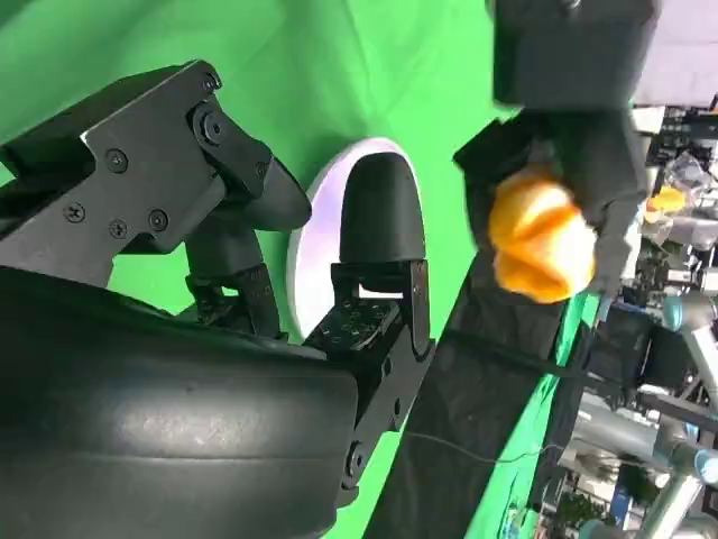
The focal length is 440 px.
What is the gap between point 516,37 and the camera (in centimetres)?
13.7

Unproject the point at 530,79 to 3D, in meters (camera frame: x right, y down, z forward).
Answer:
(0.057, -0.065, 0.145)

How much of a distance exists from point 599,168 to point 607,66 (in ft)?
0.12

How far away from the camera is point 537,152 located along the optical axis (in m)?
0.18

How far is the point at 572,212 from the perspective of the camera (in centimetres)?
16.3

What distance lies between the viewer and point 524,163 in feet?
0.58

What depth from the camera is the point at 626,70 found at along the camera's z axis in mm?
138

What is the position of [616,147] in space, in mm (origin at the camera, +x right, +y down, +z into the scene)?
(91, -45, 154)

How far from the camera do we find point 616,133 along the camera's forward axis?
0.15 metres

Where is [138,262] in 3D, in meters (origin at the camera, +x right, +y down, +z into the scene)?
(-0.094, -0.005, 0.187)

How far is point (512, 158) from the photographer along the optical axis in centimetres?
17.9

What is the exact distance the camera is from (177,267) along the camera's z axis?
7.92 inches

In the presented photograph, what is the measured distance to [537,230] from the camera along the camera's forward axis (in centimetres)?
16.4
